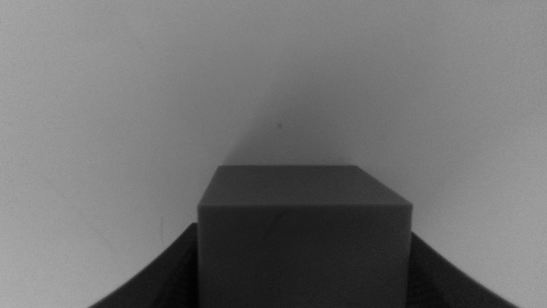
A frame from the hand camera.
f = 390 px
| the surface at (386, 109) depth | 147 mm |
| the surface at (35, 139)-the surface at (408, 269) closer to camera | the surface at (408, 269) |
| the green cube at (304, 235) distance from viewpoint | 96 mm |
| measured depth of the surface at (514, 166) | 154 mm |
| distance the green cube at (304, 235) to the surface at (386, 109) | 73 mm |
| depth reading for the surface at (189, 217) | 150 mm |
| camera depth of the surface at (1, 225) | 146 mm |
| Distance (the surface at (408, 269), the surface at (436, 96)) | 77 mm |
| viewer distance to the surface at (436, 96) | 148 mm |
